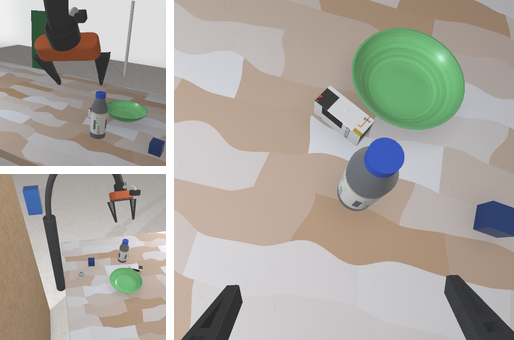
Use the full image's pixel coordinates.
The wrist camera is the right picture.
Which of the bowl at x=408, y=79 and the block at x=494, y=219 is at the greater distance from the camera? The bowl.
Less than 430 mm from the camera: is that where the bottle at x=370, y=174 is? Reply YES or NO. YES.
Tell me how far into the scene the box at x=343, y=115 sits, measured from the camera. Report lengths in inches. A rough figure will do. 13 in.
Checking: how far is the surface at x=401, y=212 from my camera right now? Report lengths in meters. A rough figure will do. 0.35 m.
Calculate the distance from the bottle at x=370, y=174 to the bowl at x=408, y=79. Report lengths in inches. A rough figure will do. 9 in.
